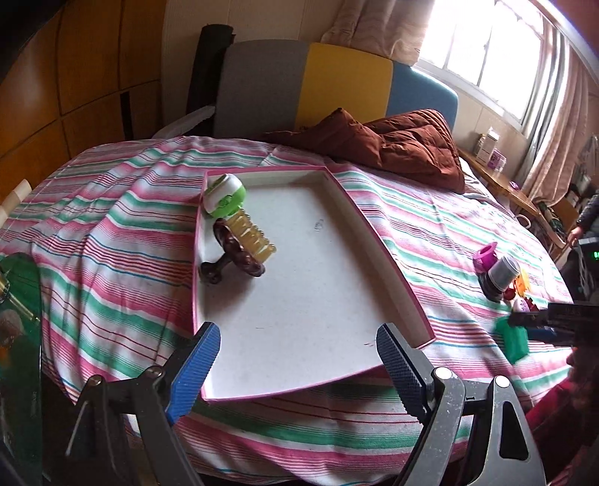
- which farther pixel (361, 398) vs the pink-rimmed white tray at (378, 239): pink-rimmed white tray at (378, 239)
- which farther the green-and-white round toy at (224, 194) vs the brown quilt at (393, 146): brown quilt
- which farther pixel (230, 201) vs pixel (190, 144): pixel (190, 144)
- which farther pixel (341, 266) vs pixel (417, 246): pixel (417, 246)
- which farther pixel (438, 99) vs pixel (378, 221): pixel (438, 99)
